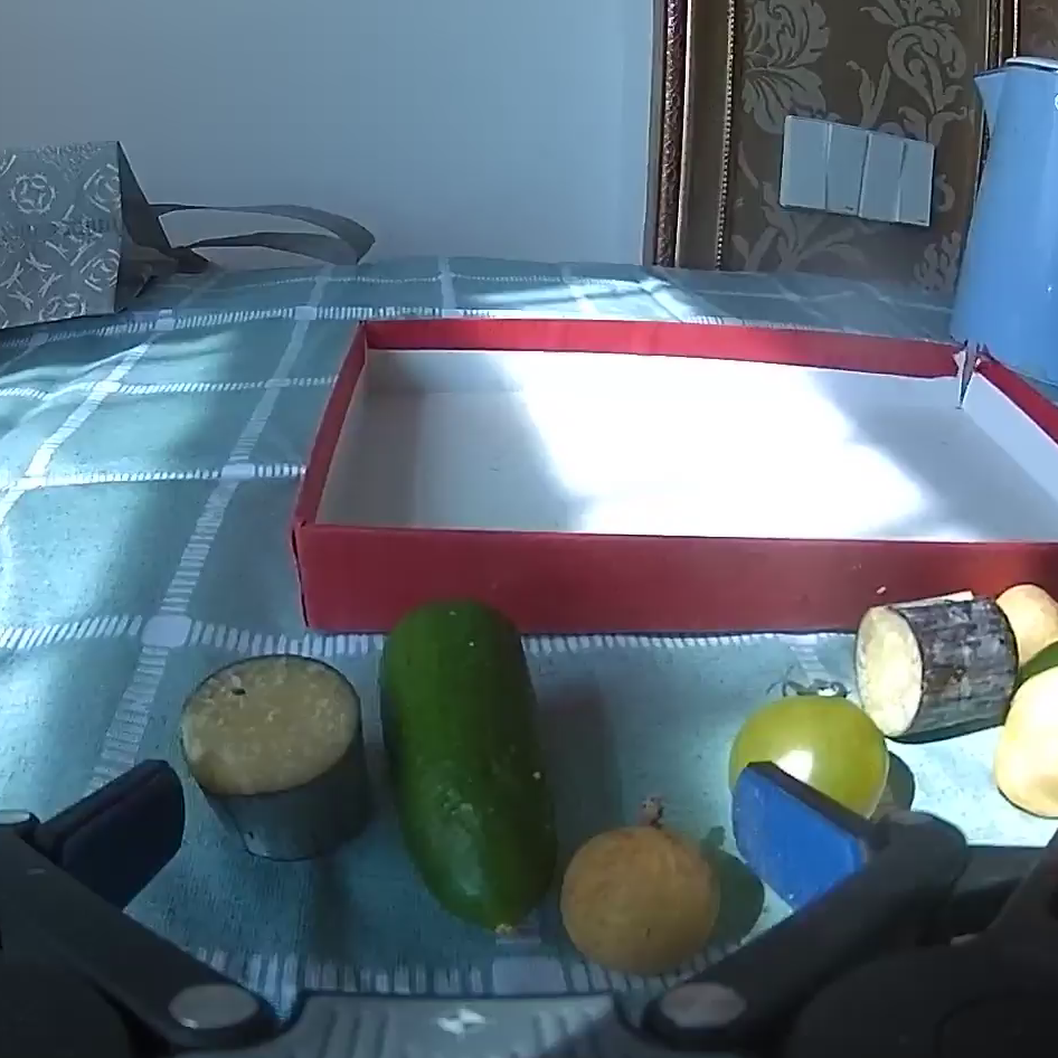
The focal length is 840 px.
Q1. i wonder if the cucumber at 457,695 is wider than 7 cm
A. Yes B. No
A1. B

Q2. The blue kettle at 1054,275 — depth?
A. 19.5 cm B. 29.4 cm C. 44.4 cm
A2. C

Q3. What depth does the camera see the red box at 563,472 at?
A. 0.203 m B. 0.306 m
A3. B

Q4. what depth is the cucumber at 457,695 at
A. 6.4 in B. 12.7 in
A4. A

